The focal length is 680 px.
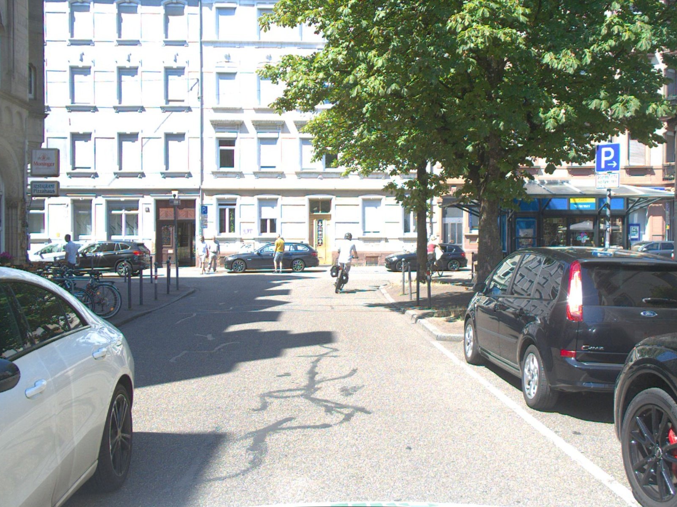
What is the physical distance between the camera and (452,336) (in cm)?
1165

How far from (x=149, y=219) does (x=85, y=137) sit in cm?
575

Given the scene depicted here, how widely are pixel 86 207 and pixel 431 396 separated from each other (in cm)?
3608

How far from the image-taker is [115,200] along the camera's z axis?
129 feet

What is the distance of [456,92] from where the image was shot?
14.8 m

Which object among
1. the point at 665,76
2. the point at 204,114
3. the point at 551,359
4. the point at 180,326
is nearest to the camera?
the point at 551,359

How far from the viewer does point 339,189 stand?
3945 cm

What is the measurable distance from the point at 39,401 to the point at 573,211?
19543mm

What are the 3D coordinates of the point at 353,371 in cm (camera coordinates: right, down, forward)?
(18, 141, 854)

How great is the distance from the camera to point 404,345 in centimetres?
1088

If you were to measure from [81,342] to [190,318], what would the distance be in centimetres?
1111

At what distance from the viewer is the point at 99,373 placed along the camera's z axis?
13.1 feet

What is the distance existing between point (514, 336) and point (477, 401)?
91 centimetres

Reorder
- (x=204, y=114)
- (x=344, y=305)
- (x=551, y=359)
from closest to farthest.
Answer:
(x=551, y=359), (x=344, y=305), (x=204, y=114)

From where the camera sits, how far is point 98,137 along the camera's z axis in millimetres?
38983

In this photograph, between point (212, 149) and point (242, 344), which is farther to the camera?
point (212, 149)

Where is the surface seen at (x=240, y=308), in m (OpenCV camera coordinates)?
(-2.40, 1.29, 16.80)

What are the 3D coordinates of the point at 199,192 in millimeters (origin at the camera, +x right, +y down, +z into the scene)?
(-7994, -3312, 39314)

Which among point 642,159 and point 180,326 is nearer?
point 180,326

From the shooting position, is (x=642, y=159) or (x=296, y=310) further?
(x=642, y=159)

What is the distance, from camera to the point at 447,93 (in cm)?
1500

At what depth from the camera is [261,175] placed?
129 ft

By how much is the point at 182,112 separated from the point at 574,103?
30706mm
